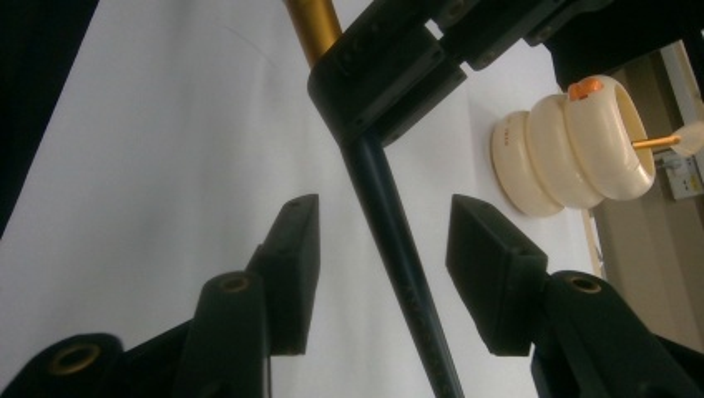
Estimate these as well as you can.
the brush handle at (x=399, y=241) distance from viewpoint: 4.4 inches.
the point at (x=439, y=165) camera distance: 10.6 inches.
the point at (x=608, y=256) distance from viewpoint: 56.0 inches.
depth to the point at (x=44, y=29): 5.0 inches.
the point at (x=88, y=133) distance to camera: 5.1 inches.
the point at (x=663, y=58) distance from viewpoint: 56.0 inches.
